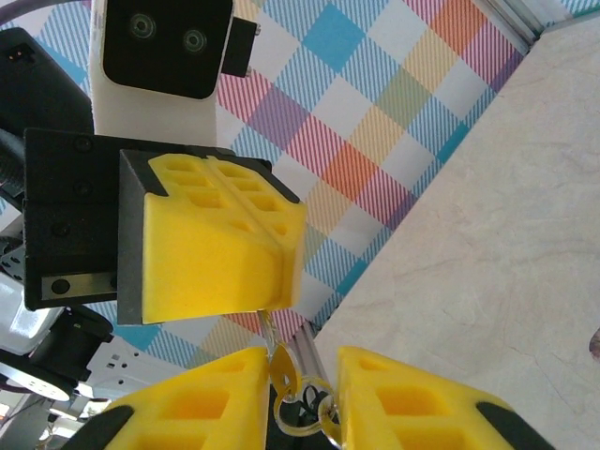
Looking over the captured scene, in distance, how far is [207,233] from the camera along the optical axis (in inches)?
3.47

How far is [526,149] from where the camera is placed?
523 millimetres

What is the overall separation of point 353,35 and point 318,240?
39.7 centimetres

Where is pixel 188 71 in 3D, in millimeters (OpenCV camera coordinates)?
(-41, -60, 142)

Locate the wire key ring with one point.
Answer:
[305, 399]

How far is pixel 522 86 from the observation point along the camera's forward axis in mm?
616

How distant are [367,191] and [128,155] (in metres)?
0.67

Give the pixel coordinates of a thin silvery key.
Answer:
[269, 326]

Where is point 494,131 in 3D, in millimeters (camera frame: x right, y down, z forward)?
(333, -158, 612)

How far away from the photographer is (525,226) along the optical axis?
1.470 ft

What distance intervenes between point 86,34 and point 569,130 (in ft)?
2.40

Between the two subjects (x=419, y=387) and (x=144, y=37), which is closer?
(x=419, y=387)

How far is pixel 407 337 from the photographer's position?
511mm

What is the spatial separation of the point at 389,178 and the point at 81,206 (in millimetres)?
689

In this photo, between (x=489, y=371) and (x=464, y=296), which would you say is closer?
(x=489, y=371)

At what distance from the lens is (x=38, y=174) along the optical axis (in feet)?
0.39

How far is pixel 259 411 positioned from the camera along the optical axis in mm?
68

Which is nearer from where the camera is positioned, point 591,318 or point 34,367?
point 591,318

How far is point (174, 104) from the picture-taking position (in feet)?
0.48
